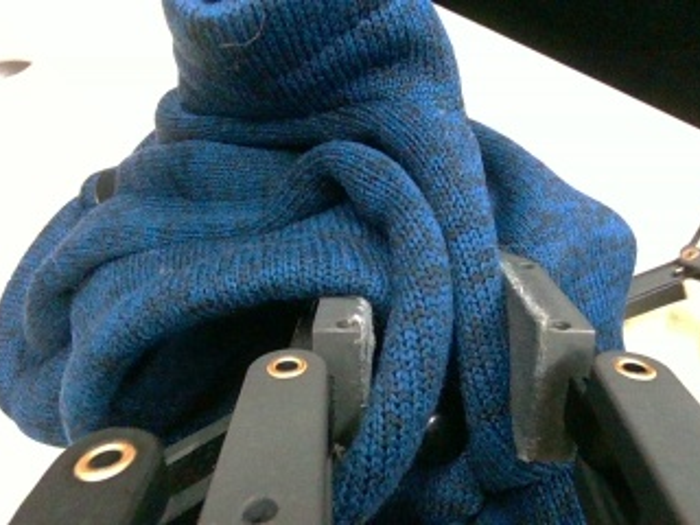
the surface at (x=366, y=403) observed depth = 8.0 cm.
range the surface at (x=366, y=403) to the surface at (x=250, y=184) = 5.1 cm.
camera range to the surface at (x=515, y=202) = 11.8 cm.
